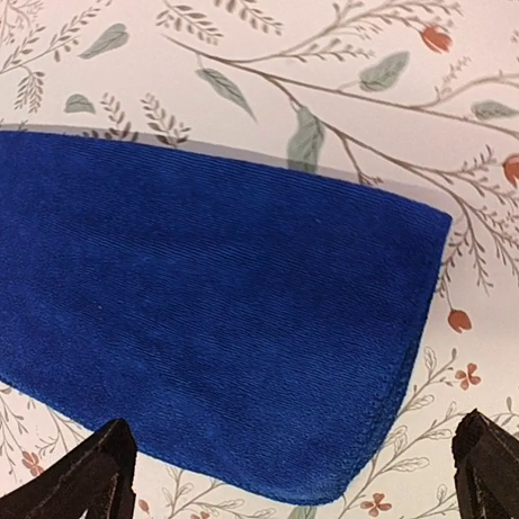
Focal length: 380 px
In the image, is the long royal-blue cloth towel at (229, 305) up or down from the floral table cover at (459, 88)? down
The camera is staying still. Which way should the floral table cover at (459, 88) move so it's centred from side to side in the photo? left
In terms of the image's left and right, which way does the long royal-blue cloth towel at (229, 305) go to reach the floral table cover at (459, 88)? right
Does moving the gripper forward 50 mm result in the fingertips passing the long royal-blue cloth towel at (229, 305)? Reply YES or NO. NO
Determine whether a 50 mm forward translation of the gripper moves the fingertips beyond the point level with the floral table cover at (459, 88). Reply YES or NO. NO
